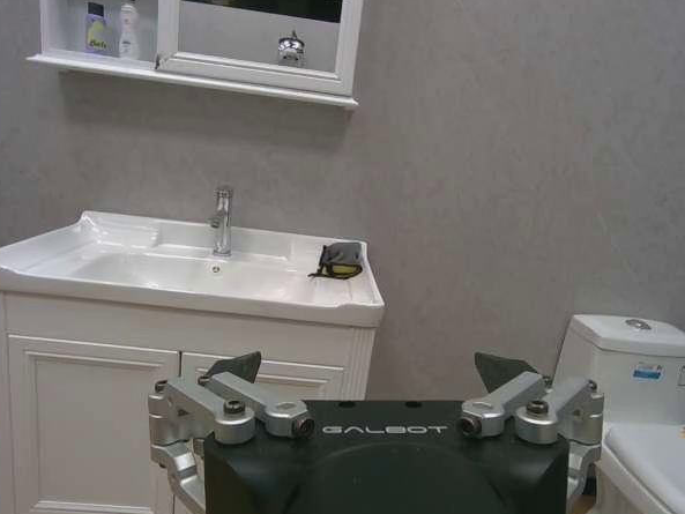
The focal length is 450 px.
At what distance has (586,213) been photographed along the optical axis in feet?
4.33

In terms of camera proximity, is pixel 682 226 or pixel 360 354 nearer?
pixel 360 354

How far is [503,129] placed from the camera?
1255 mm

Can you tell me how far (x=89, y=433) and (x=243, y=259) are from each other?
0.54 m

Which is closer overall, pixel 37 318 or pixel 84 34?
pixel 37 318

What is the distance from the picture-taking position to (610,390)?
4.045ft

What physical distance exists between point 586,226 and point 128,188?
4.383ft

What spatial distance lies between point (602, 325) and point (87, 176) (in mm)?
1540

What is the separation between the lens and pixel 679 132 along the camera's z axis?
127.0 cm

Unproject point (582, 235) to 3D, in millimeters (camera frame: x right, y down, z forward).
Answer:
(723, -66, 1336)

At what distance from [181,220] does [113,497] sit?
0.70 metres

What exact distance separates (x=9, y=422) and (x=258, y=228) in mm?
719

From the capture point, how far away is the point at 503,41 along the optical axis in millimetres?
1197

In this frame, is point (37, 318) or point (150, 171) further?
point (150, 171)

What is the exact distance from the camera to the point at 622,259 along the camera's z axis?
4.456 ft

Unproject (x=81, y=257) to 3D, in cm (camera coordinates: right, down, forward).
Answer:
(-62.3, 0.0, 106.6)

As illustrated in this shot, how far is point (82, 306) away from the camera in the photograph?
2.812ft

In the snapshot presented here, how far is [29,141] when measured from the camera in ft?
3.98

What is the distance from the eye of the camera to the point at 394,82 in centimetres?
121.4

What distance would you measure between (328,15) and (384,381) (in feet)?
3.49

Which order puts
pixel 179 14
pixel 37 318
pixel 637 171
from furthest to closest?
1. pixel 637 171
2. pixel 179 14
3. pixel 37 318

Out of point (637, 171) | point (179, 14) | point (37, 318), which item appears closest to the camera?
point (37, 318)

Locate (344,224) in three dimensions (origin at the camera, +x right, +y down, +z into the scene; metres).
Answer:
(0.006, -0.094, 1.306)
